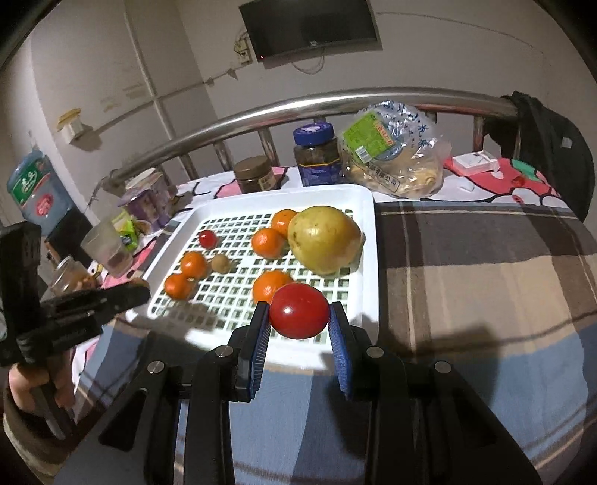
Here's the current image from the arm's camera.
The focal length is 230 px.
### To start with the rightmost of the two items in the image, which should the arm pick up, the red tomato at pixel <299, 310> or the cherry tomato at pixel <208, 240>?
the red tomato

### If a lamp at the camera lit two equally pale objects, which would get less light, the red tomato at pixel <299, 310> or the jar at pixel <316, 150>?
the jar

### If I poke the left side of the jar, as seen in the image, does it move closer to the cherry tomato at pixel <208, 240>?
no

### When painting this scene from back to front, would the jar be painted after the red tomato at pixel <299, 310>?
no

